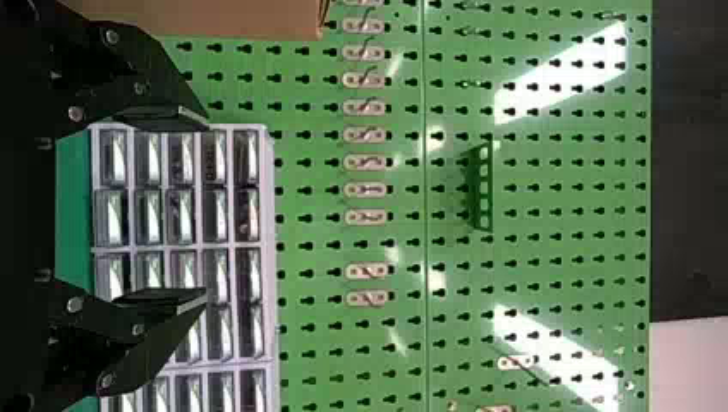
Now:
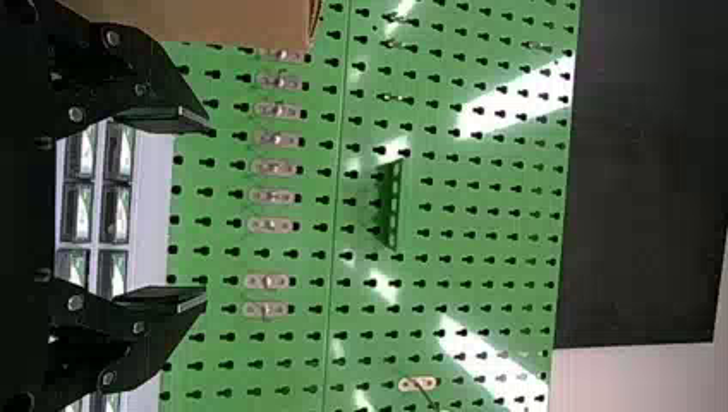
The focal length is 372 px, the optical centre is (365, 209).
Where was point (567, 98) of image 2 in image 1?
[645, 65]
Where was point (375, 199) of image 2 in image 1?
[461, 185]
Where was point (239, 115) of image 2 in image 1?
[329, 115]
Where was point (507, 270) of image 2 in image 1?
[596, 244]
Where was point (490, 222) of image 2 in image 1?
[575, 197]
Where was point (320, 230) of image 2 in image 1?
[412, 219]
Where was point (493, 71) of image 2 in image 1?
[567, 46]
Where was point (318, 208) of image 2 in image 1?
[409, 197]
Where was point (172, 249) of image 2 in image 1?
[280, 246]
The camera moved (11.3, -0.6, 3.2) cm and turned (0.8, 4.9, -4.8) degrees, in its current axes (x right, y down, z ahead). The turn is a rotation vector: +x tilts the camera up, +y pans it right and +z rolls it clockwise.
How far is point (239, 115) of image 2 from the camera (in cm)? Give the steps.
Match in image 1: (329, 115)
Lens distortion: small
Without the rotation = (329, 115) rotated by (-0.8, -4.9, 4.8) degrees = (305, 115)
Parallax in x = 305 − 239 = 66 px
Pixels from centre = 305 − 365 = -60 px
Depth = (focal length × move right − pixels from centre × move ahead) / parallax = (372 × 11.3 − (-60) × 3.2) / 66 = (4203.6 − (-192)) / 66 = 4395.6 / 66 = 66.6 cm
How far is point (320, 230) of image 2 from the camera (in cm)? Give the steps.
Match in image 1: (412, 219)
Lens distortion: small
Without the rotation = (412, 219) rotated by (-0.8, -4.9, 4.8) degrees = (379, 227)
Parallax in x = 379 − 320 = 59 px
Pixels from centre = 379 − 365 = 14 px
Depth = (focal length × move right − pixels from centre × move ahead) / parallax = (372 × 11.3 − 14 × 3.2) / 59 = (4203.6 − 44.8) / 59 = 4158.8 / 59 = 70.5 cm
